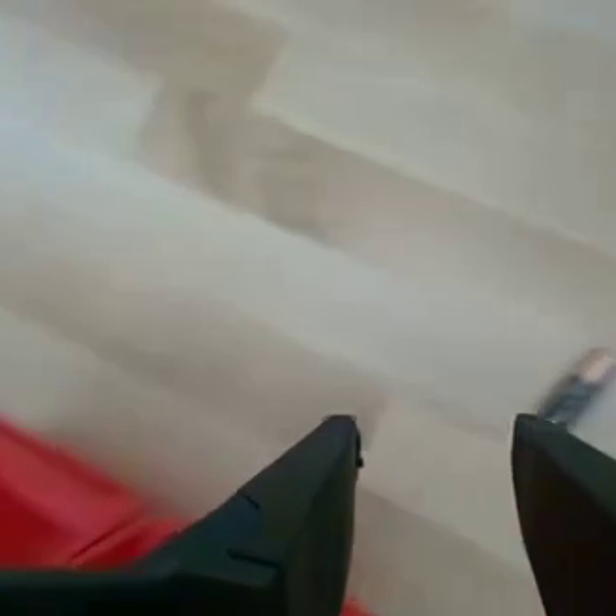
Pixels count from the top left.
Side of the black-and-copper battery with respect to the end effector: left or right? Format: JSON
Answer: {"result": "right"}
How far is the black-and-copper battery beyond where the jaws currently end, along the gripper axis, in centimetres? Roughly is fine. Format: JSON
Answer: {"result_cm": 15}
